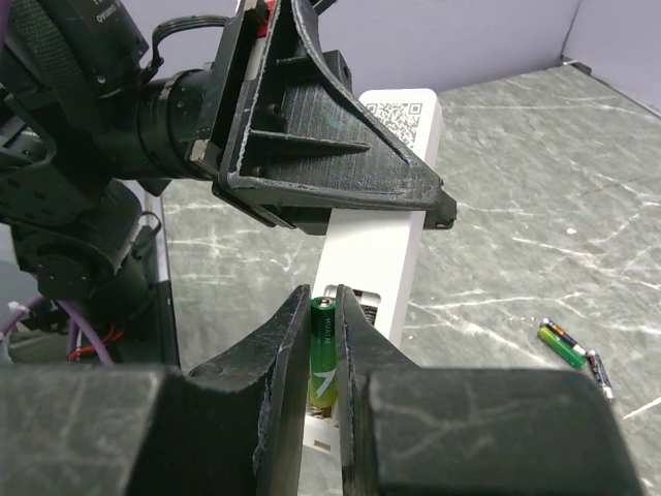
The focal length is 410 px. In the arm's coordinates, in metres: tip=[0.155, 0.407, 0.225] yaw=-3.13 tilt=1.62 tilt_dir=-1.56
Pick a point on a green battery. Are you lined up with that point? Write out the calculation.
Green battery: at (322, 343)
Where the gripper would land if lowered vertically: (323, 296)
Gap right in the picture ≈ 0.000 m
Gap up in the picture ≈ -0.016 m
Picture right, in the arm's axes = (cos(yaw), sin(yaw)) = (cos(-3.13), sin(-3.13)) = (-1.000, -0.012)
Picture up, in the arm's axes = (-sin(yaw), cos(yaw)) = (0.012, -1.000)
Move = gap right × picture right + gap up × picture up = 0.000 × (-1.000, -0.012) + (-0.016) × (0.012, -1.000) = (0.000, 0.016) m
New position = tip + move = (0.155, 0.407) + (0.000, 0.016) = (0.155, 0.423) m
Distance to move = √(0.000² + 0.016²) = 0.016 m
Lined up (within 0.02 m)? 0.016 < 0.02, so yes
